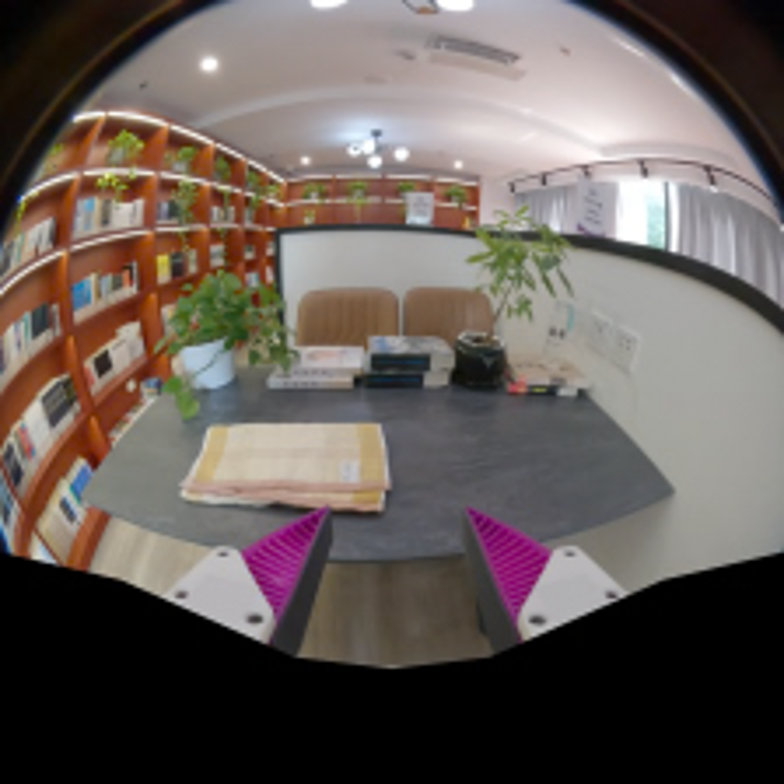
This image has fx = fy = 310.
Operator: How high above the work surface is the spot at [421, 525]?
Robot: It's 0.0 cm up.
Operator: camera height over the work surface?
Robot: The camera is at 34.6 cm.
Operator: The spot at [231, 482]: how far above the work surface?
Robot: Its height is 1.9 cm.
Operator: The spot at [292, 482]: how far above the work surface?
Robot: It's 1.8 cm up.
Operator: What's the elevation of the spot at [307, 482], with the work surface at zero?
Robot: It's 1.8 cm up.
